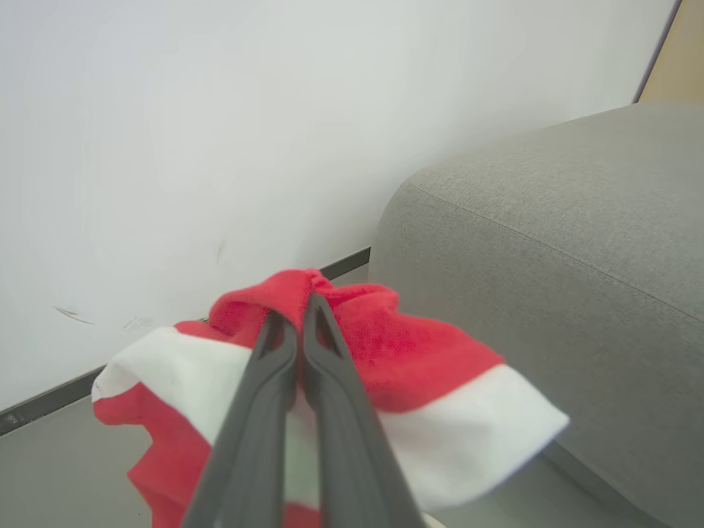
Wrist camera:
Operator: Tell me which of the spot at column 533, row 193 and the spot at column 320, row 221 is more distant from the lens. Answer in a sentence.
Robot: Of the pair the spot at column 533, row 193 and the spot at column 320, row 221, the one farther out is the spot at column 320, row 221.
Operator: Tell me which of the spot at column 105, row 250 and the spot at column 211, row 279 is more distant from the lens. Answer in a sentence.
Robot: Of the pair the spot at column 105, row 250 and the spot at column 211, row 279, the one farther out is the spot at column 211, row 279.
Operator: Tell me which of the spot at column 268, row 72 and the spot at column 56, row 122 is more distant from the lens. Answer in a sentence.
Robot: Of the pair the spot at column 268, row 72 and the spot at column 56, row 122, the one farther out is the spot at column 268, row 72.
Operator: Checking: how far is the spot at column 320, row 221 from the spot at column 105, row 250 in mm? Answer in a sentence.
Robot: The segment joining the spot at column 320, row 221 and the spot at column 105, row 250 has a length of 416 mm.
Operator: What's the camera depth reading for the spot at column 691, row 76 in mm? Answer in a sentence.
Robot: Relative to the camera, the spot at column 691, row 76 sits at a depth of 1310 mm.
Operator: Q: distance between the spot at column 56, row 122 and the spot at column 691, row 76 in mm? Answer in a sentence.
Robot: Measured point to point, the spot at column 56, row 122 and the spot at column 691, row 76 are 1874 mm apart.
